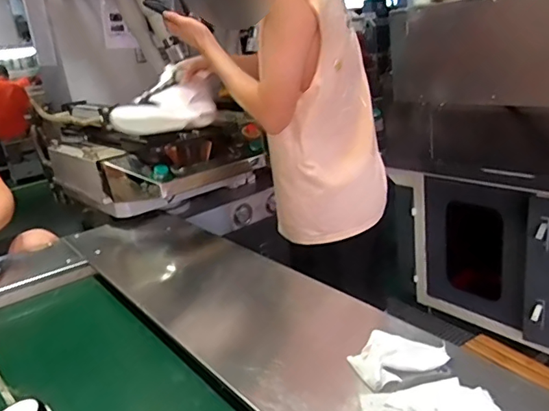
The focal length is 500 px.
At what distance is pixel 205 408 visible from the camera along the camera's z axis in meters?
0.712

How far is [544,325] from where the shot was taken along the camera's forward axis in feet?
5.468

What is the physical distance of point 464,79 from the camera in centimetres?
142.7

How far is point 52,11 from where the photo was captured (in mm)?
1711

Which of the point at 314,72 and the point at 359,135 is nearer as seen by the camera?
the point at 314,72

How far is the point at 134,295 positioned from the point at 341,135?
26.45 inches

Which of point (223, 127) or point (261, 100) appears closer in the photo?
point (261, 100)

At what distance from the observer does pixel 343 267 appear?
7.268ft

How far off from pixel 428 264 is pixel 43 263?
1472mm

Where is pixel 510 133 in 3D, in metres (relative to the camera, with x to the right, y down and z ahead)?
(0.733, -0.223, 1.550)

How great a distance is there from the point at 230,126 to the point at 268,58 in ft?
1.716

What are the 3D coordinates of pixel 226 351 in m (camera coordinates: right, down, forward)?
(-0.122, 0.372, 1.272)

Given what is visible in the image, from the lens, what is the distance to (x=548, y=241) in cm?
160.2

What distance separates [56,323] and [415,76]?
1231mm

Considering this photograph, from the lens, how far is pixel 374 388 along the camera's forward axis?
2.153 ft

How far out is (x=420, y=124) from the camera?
1.795 m

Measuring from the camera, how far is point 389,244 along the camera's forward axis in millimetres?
2111

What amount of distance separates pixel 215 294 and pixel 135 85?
1.100 metres

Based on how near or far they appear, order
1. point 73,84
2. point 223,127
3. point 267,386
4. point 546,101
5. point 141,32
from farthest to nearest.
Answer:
point 73,84, point 141,32, point 223,127, point 546,101, point 267,386

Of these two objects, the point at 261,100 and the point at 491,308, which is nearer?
the point at 261,100

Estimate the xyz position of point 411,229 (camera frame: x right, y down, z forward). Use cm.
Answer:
(56.3, 9.7, 204.6)

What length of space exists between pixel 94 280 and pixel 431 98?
1.112m

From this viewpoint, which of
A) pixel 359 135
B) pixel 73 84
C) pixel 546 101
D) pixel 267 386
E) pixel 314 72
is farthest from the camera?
pixel 73 84
